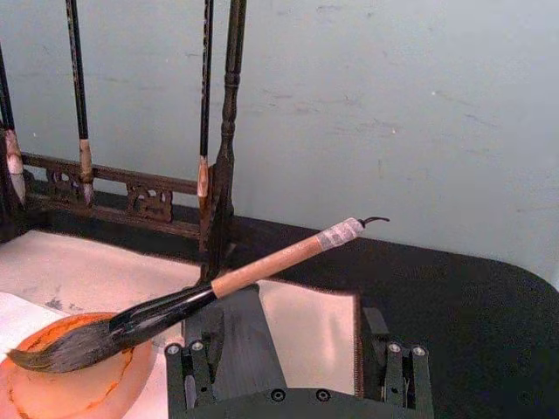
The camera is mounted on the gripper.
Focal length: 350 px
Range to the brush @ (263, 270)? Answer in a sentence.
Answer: The brush @ (263, 270) sits about 0.237m away.
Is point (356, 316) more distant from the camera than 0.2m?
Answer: yes
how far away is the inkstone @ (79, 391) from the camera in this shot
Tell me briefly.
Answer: 0.215m or so.
